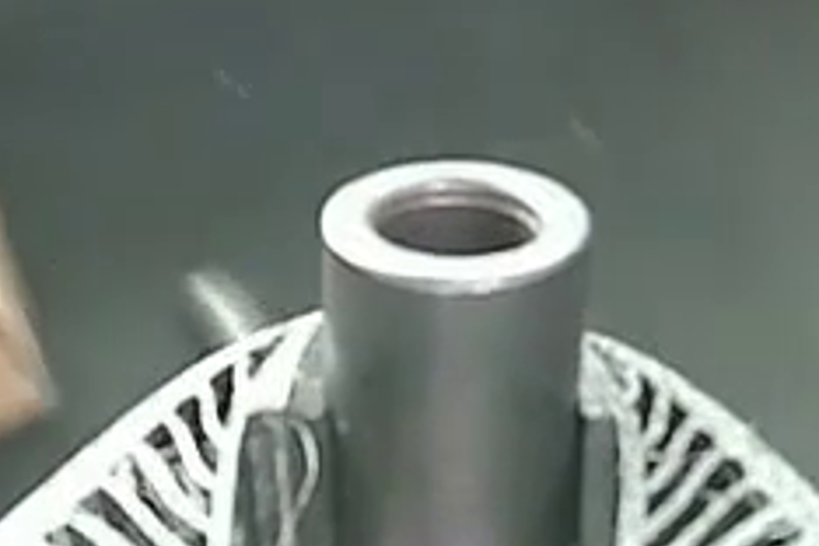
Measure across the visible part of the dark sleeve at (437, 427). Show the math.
Real size ≈ 1.9 cm
Opposite edges: (327, 427), (582, 427)
Apparent size = 582 - 327 = 255 px
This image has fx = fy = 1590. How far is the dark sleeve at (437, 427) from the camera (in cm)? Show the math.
Depth = focal length × real size / apparent size = 1590 × 1.9 / 255 = 11.8 cm
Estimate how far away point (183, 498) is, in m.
0.107
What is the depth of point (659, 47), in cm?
43.2
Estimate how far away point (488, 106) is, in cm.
43.3
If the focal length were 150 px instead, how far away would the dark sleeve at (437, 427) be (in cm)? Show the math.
Depth = focal length × real size / apparent size = 150 × 1.9 / 255 = 1.1 cm
